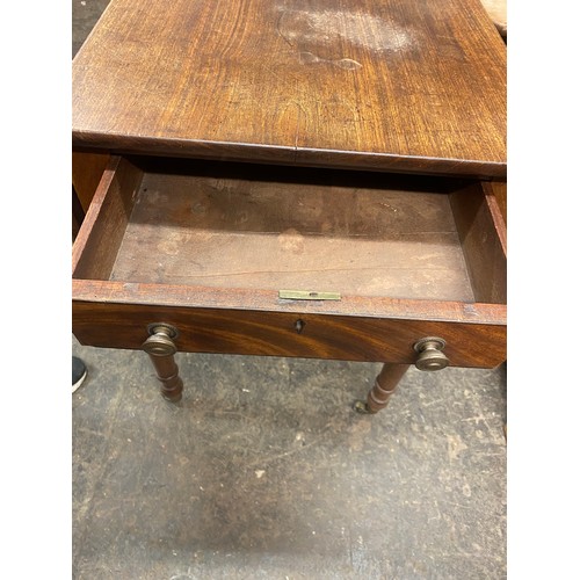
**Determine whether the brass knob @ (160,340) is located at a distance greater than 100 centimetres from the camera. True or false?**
false

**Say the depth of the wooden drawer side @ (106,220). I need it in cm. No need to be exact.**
93

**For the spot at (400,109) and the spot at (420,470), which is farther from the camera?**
spot at (420,470)

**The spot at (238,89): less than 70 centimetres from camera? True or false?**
false

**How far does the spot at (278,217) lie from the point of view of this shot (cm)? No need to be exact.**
105

